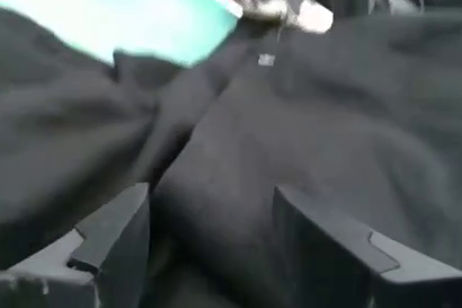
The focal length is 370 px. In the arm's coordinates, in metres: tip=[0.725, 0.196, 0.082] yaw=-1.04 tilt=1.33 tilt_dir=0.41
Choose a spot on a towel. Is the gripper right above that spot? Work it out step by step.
Towel: at (194, 148)
Where the gripper would land: (183, 237)
Error right in the image ~ -0.003 m
Error up in the image ~ 0.029 m
Image right, in the arm's axes = (cos(yaw), sin(yaw)) = (cos(-1.04), sin(-1.04)) = (0.506, -0.862)
Image up, in the arm's axes = (-sin(yaw), cos(yaw)) = (0.862, 0.506)
Move = error right * image right + error up * image up = -0.003 * (0.506, -0.862) + 0.029 * (0.862, 0.506) = (0.023, 0.017) m
Goal = tip + move = (0.725, 0.196) + (0.023, 0.017) = (0.748, 0.213) m
Length of the move = sqrt(0.023**2 + 0.017**2) = 0.029 m
Lined up (within 0.02 m)? 0.029 >= 0.02, so no
